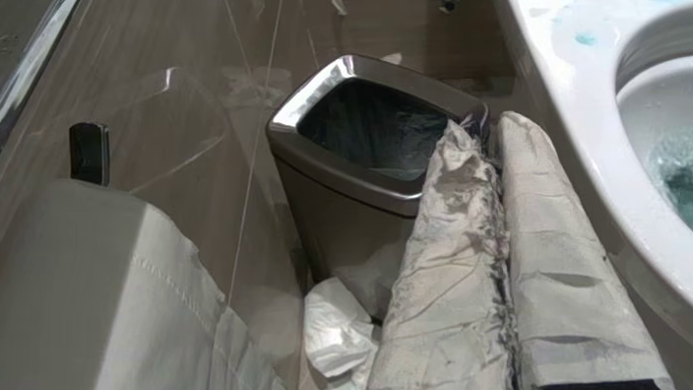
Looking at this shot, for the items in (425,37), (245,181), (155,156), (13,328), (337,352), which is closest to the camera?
(13,328)

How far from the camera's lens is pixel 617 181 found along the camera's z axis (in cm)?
47.8

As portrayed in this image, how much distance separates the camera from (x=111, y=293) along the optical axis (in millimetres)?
228

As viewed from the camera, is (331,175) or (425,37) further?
(425,37)

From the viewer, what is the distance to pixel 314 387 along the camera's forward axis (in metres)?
0.865

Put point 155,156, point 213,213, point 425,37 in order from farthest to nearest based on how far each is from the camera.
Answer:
point 425,37 > point 213,213 > point 155,156

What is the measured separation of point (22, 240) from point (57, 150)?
164mm

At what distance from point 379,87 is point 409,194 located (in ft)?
0.607

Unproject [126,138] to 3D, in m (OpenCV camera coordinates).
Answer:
(-0.148, -0.039, 0.465)

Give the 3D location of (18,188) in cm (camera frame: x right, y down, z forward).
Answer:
(-16.1, -0.4, 34.4)

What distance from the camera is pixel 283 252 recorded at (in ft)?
2.793

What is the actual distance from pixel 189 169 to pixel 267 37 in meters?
0.344

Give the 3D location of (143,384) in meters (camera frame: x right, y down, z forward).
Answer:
(-0.067, 0.063, 0.228)

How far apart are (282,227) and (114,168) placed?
425 mm

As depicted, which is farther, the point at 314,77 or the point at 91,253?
the point at 314,77

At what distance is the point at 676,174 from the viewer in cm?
70.0

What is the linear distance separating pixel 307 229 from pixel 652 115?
0.432 meters

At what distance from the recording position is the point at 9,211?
335 mm

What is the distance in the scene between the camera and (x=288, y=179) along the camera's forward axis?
759 mm

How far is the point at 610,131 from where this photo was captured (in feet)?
1.683

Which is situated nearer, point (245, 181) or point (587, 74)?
point (587, 74)

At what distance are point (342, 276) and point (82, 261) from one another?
26.00 inches

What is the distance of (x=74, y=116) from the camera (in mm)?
401
